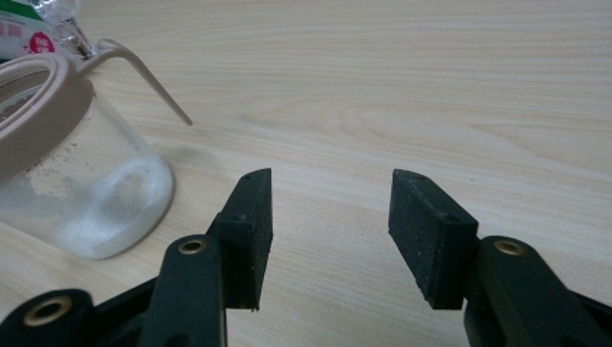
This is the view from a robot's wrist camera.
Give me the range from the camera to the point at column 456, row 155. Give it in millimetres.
176 millimetres

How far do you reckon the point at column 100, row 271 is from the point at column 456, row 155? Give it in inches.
8.7 inches

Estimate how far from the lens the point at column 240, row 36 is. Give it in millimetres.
317 millimetres

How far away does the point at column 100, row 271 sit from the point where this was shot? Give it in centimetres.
18.7 centimetres

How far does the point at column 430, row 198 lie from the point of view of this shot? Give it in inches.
3.2 inches

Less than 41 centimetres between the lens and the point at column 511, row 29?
Yes

